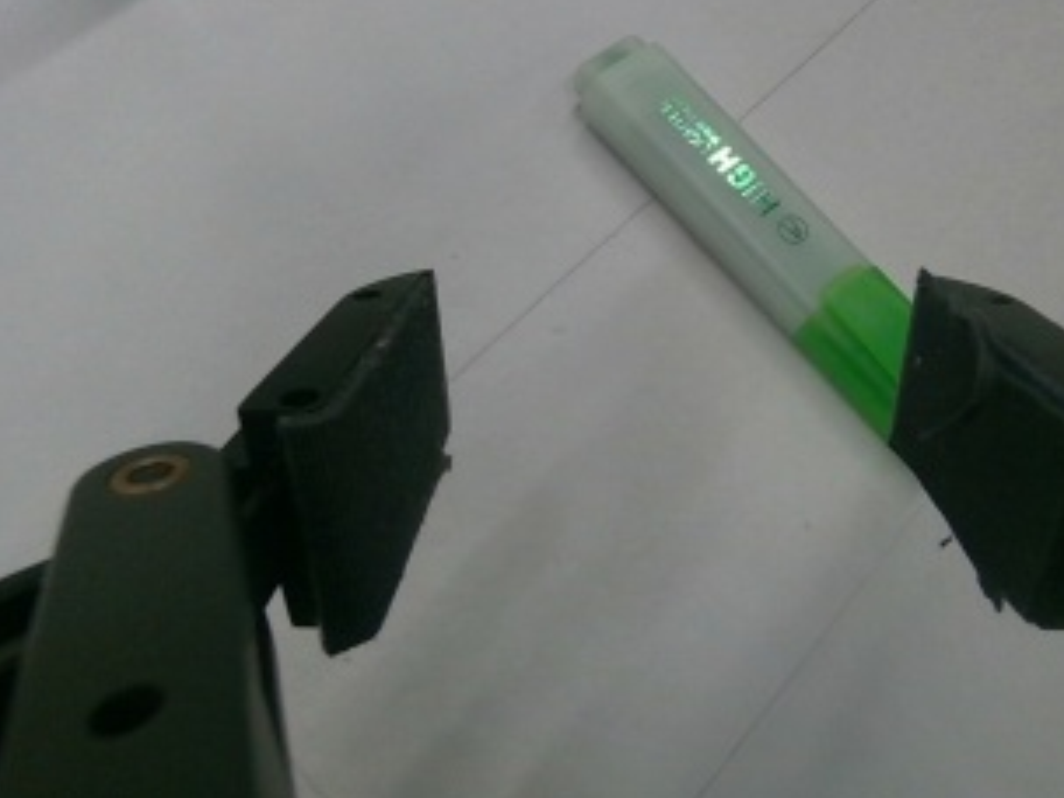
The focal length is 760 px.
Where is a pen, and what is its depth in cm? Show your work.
Location: (740, 208)
Opposite edges: (721, 264), (800, 190)
Apparent size = sqrt((800 - 721)**2 + (264 - 190)**2) = 108 px
Actual size ~ 2.4 cm
Distance from the camera = focal length * actual size / apparent size = 760 * 2.4 / 108 = 16.9 cm
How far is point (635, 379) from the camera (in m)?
0.161
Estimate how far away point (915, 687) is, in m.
0.143
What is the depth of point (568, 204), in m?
0.176
